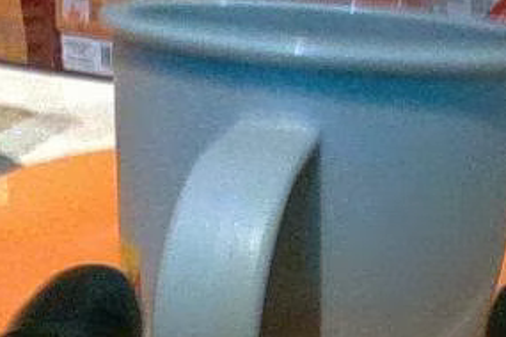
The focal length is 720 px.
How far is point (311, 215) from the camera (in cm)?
10.2
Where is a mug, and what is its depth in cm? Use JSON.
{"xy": [324, 155], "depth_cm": 9.8}
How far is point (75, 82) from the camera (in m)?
0.498
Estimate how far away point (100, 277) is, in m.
0.097
